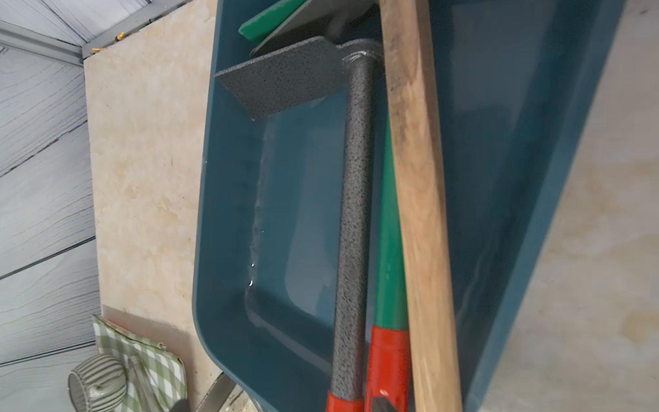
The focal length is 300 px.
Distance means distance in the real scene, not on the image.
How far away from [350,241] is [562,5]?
6.76 inches

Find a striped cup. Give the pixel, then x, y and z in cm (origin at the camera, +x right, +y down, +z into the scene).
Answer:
(98, 385), at (-39.2, 28.3, 44.0)

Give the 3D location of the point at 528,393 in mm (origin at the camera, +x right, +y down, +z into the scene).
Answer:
(133, 119, 219)

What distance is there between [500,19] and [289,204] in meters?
0.200

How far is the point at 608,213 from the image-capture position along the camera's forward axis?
20.0cm

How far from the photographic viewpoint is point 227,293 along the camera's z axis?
11.60 inches

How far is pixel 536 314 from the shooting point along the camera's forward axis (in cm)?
21.6

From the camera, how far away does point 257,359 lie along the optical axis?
0.267 metres

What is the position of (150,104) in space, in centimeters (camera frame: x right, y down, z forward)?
(-27.4, -14.3, 43.7)

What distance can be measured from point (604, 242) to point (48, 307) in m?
0.803

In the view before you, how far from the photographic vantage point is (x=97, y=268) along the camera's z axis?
23.09 inches

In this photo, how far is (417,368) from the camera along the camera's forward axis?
0.156m

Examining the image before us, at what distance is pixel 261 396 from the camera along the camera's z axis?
0.786 feet

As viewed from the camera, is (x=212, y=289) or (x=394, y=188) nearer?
(x=394, y=188)

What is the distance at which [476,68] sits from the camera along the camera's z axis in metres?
0.225

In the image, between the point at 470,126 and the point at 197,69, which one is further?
the point at 197,69

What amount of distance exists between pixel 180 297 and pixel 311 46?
378 millimetres

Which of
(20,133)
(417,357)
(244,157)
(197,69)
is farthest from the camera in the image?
(20,133)
